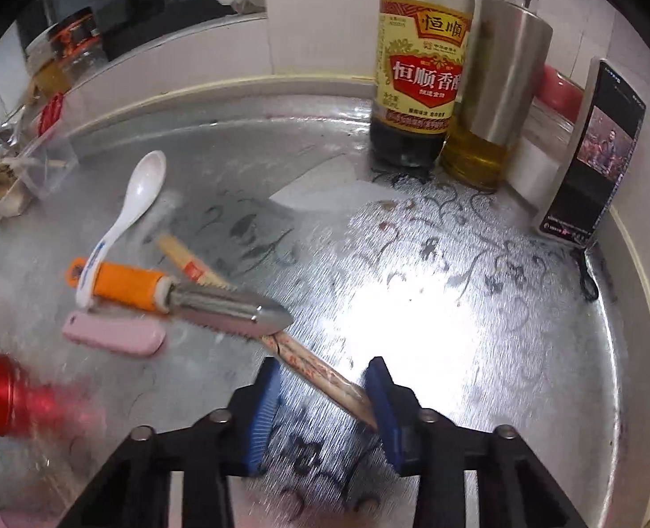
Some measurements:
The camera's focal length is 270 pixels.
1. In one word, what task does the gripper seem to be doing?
Grasping
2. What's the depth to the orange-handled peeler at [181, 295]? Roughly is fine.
5 inches.
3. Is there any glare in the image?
Yes, a bright patch of light reflects off the shiny metal surface.
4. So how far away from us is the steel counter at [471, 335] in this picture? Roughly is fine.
Depth: 5 inches.
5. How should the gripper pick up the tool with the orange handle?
Grip it by the orange handle and keep clear of the metal end.
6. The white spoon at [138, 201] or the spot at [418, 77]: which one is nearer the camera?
The spot at [418, 77] is closest.
